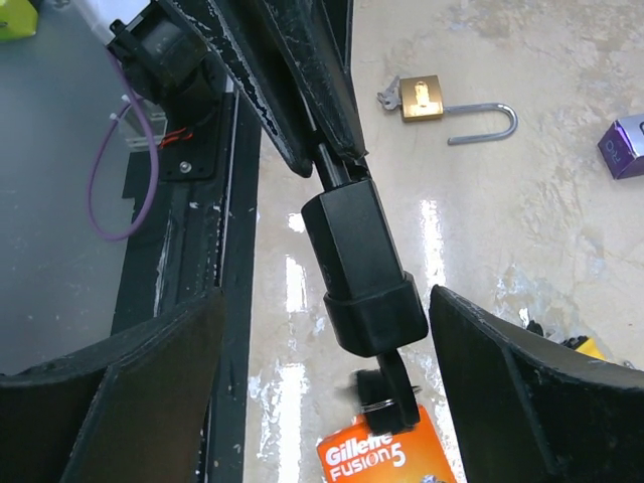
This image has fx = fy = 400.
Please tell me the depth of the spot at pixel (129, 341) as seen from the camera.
3.6 inches
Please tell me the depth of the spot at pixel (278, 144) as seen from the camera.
4.3 inches
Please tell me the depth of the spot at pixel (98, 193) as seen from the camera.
19.0 inches
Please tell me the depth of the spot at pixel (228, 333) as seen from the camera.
16.0 inches
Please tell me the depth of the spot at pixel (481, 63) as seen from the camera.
18.9 inches
